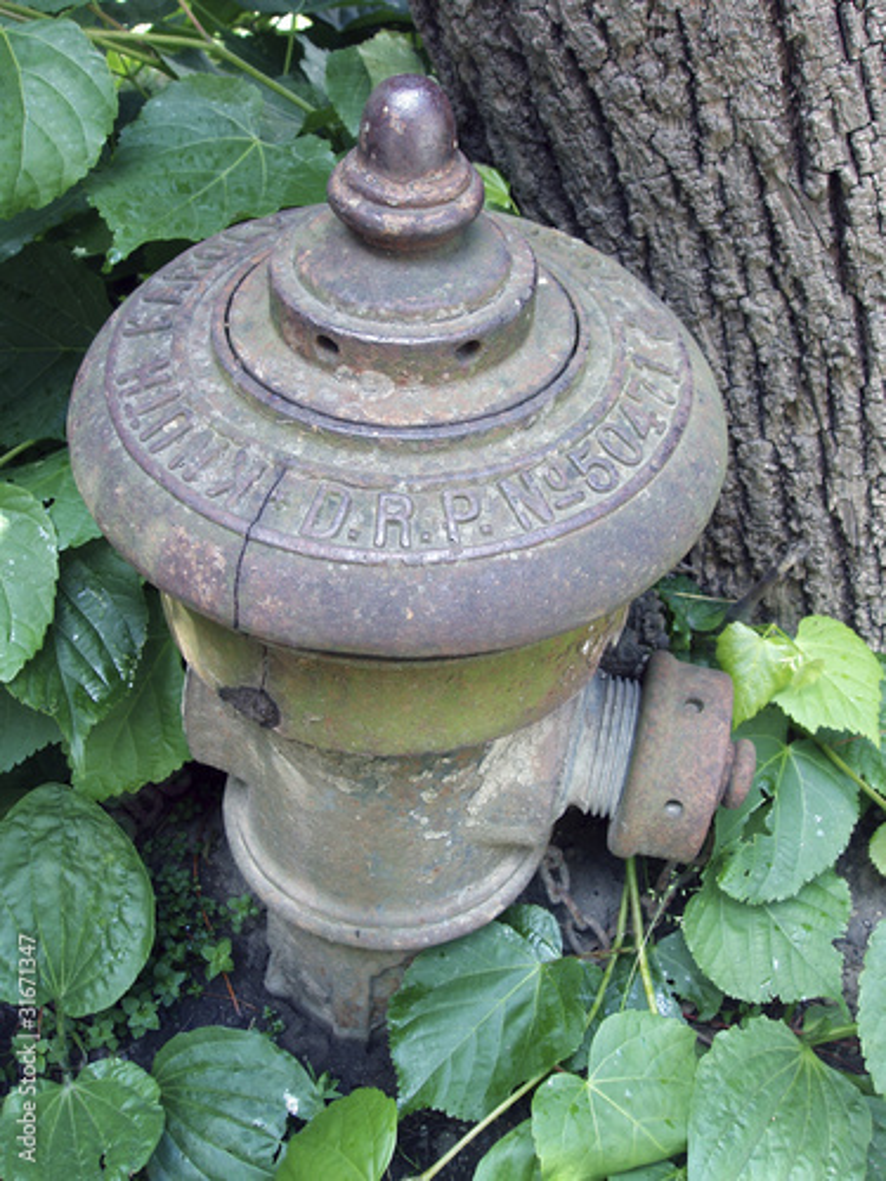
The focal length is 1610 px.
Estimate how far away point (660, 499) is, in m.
0.771
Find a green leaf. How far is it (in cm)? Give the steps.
Pixel: (204, 164)
Endpoints: (90, 192), (324, 142)
Apparent size = √((324 − 90)² + (192 − 142)²) = 239 px
Actual size ≈ 14.9 cm
Depth = focal length × actual size / apparent size = 1610 × 14.9 / 239 = 100.4 cm
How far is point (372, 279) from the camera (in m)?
0.754
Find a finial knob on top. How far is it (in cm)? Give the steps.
Pixel: (407, 171)
Endpoints: (405, 249), (409, 74)
Apparent size = √((409 − 405)² + (249 − 74)²) = 175 px
Actual size ≈ 8.1 cm
Depth = focal length × actual size / apparent size = 1610 × 8.1 / 175 = 74.5 cm
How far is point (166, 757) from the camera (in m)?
1.022
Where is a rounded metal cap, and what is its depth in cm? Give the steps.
Pixel: (400, 416)
Endpoints: (74, 402), (721, 431)
Apparent size = √((721 − 74)² + (431 − 402)²) = 648 px
Actual size ≈ 30.4 cm
Depth = focal length × actual size / apparent size = 1610 × 30.4 / 648 = 75.5 cm
